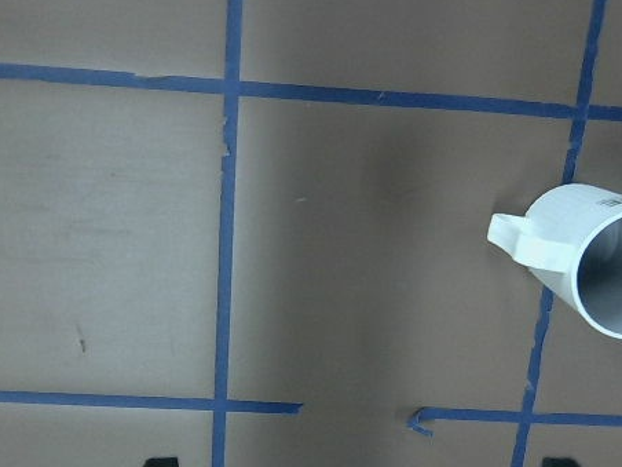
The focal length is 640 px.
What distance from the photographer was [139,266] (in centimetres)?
46.2

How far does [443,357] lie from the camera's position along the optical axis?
1.547 ft

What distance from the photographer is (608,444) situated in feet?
1.579

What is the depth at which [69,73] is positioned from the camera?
0.439 meters

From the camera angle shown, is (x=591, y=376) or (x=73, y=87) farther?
(x=591, y=376)

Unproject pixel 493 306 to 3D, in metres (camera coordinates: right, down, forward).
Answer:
(0.133, 0.053, 0.465)

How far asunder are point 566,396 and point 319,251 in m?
0.215

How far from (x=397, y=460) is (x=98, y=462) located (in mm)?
230

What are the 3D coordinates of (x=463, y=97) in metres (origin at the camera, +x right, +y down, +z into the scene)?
(0.104, -0.093, 0.440)

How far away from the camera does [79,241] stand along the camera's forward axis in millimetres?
460

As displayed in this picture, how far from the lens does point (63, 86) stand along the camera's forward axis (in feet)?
1.446

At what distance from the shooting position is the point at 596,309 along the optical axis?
0.439m

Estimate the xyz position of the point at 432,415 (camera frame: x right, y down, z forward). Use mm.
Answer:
(92, 137, 479)

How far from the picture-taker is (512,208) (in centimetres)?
45.2

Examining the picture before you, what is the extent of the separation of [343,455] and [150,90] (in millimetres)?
304

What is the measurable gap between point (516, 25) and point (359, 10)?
4.15 inches

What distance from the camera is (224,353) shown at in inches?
18.62

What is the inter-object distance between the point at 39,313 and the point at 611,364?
1.395ft

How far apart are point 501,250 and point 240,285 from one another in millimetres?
190

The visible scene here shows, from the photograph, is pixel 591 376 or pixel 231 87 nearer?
pixel 231 87

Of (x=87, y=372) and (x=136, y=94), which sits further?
(x=87, y=372)
